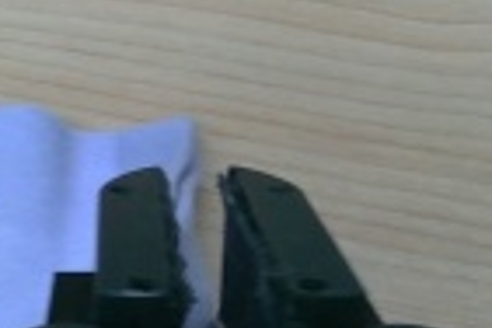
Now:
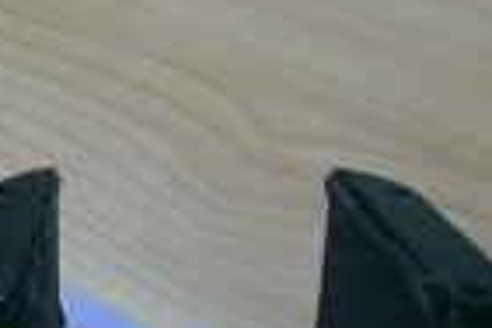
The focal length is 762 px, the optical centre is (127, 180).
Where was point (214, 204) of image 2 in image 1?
out of view
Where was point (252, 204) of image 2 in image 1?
out of view
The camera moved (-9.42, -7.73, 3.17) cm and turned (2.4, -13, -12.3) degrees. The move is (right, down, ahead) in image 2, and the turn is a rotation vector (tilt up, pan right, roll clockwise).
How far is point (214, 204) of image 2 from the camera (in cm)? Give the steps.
Same point in image 1: out of view, so can't triangulate
Estimated depth ~ 21.3 cm
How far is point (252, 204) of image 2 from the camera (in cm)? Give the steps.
Same point in image 1: out of view, so can't triangulate
Estimated depth ~ 21.1 cm
